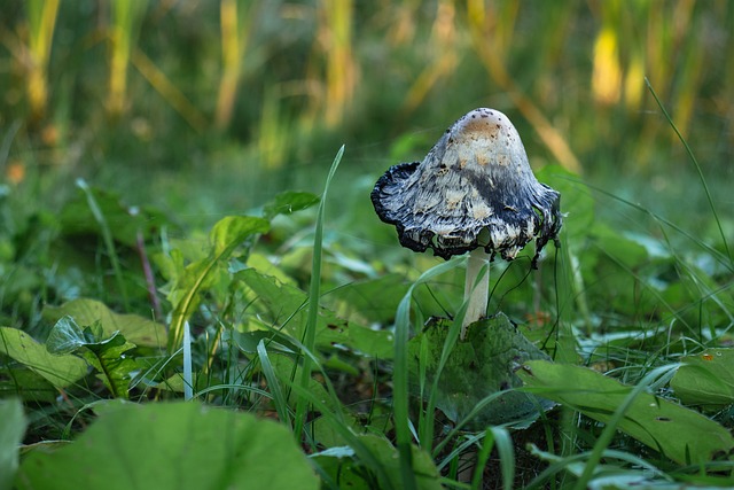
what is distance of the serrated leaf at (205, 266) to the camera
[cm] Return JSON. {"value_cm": 46.3}
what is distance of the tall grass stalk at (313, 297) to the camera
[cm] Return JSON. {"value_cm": 38.1}
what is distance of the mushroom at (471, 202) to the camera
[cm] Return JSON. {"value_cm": 39.5}
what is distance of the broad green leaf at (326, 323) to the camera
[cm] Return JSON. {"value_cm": 44.3}
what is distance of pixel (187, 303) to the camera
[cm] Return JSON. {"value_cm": 46.1}
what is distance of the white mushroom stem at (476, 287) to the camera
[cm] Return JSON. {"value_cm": 41.6}
